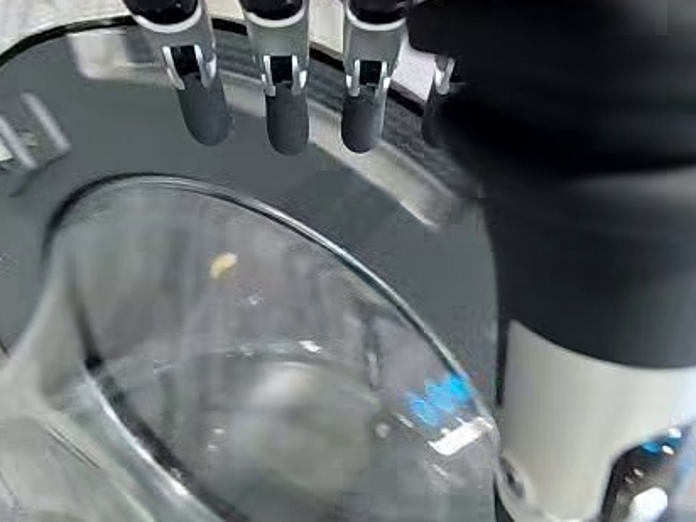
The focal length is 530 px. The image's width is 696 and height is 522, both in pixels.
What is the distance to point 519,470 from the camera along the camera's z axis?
0.094m

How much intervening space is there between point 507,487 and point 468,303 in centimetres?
10.2

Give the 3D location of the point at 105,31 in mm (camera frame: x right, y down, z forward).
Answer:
(-82, -78, 179)

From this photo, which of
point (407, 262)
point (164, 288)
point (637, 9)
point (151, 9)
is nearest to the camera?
point (637, 9)

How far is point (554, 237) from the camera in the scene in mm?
66

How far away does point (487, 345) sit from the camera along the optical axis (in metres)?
0.202

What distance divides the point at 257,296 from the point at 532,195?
0.632 ft

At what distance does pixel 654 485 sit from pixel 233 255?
182 mm

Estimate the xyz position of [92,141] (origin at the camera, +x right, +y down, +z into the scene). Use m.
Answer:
(-0.106, -0.050, 0.220)

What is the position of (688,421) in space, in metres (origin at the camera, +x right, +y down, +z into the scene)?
(0.051, 0.024, 0.079)

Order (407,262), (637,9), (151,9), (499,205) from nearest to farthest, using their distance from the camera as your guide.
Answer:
(637,9) → (499,205) → (151,9) → (407,262)

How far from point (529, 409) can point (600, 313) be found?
0.026 meters

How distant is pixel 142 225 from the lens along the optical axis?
0.793 feet

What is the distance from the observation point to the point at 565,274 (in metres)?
0.069

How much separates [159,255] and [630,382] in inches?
8.53

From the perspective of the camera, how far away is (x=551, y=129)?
5.9 cm

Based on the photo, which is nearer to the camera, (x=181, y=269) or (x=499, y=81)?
(x=499, y=81)

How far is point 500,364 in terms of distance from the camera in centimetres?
9.4

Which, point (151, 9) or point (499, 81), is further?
point (151, 9)

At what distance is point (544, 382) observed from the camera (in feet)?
0.268

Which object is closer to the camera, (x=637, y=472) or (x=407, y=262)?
(x=637, y=472)

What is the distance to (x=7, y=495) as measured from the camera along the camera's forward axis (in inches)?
22.29
